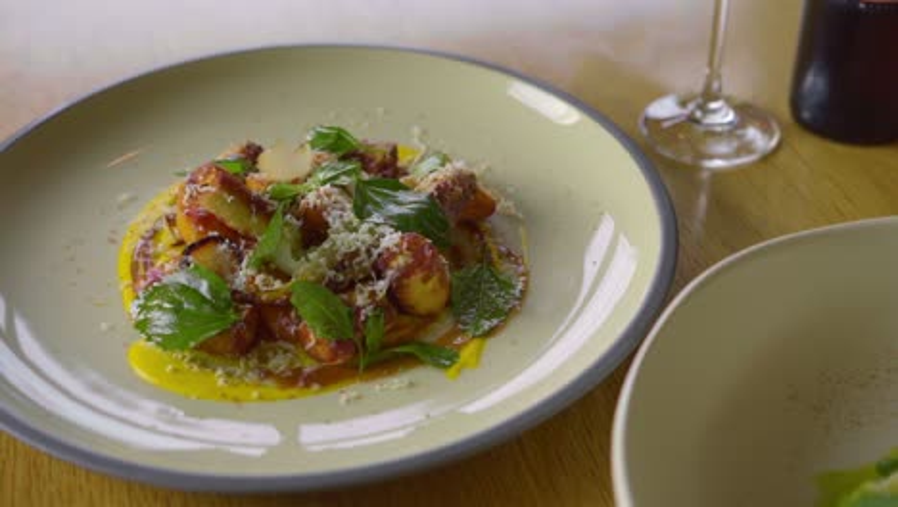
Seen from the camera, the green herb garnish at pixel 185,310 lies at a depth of 56.6 cm.
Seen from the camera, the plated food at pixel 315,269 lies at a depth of 58.6 cm.
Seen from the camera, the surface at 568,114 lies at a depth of 69.0 cm.
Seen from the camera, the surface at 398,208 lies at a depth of 60.2 cm.
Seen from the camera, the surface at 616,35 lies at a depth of 83.1 cm.
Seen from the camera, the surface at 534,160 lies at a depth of 68.5 cm.
